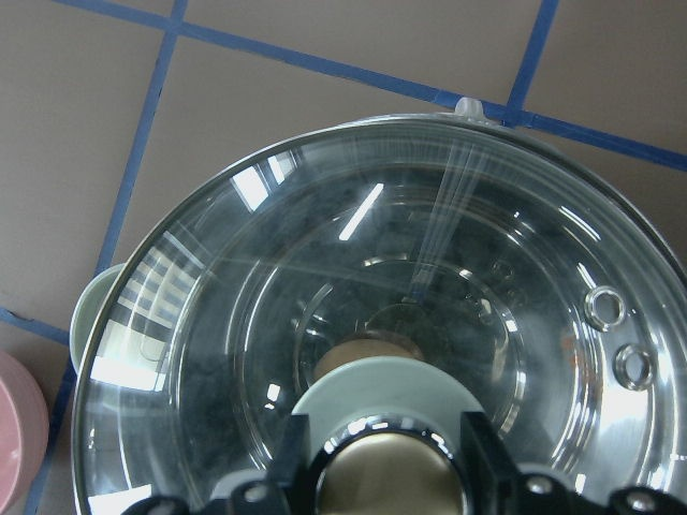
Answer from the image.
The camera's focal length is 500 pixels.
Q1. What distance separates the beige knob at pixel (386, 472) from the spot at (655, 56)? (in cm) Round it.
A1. 31 centimeters

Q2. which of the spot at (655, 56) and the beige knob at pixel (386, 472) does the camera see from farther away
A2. The spot at (655, 56)

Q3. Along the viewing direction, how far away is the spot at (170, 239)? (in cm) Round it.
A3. 20 centimeters

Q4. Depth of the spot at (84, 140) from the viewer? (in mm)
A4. 357 millimeters

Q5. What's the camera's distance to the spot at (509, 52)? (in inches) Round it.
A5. 12 inches

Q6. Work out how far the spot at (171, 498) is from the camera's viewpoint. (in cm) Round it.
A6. 11 centimeters

